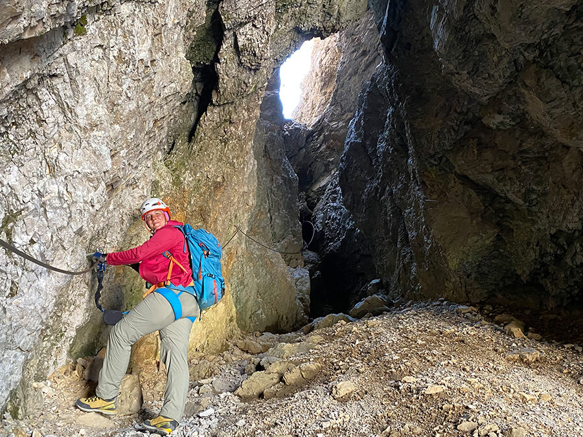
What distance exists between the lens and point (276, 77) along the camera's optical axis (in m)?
10.9

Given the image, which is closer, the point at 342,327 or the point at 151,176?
the point at 151,176

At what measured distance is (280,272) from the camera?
31.1 ft

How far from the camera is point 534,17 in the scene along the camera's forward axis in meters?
5.78

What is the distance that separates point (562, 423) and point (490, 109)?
203 inches

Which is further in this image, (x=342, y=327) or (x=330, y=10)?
(x=330, y=10)

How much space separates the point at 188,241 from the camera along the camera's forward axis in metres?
4.58

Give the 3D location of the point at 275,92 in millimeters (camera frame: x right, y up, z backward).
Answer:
(-395, 3156, -11447)

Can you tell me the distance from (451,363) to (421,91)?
596 centimetres

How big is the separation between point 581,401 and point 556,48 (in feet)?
14.4

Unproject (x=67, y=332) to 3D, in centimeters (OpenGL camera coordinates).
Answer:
(-243, -124, -498)

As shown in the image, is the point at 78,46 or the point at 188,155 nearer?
the point at 78,46

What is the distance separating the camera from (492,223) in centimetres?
850

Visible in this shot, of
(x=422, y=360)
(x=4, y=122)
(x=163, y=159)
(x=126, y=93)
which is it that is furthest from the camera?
(x=163, y=159)

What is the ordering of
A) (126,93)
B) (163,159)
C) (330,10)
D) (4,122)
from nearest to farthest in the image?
(4,122) → (126,93) → (163,159) → (330,10)

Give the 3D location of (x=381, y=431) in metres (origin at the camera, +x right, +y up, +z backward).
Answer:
(0.79, -1.88, -4.04)

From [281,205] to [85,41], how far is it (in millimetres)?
6952

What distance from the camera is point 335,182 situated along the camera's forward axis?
671 inches

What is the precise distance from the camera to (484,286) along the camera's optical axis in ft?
28.1

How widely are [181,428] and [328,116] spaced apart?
50.4ft

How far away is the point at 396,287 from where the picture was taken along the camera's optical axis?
450 inches

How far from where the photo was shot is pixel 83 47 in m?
4.13

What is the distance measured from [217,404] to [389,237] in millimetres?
8282
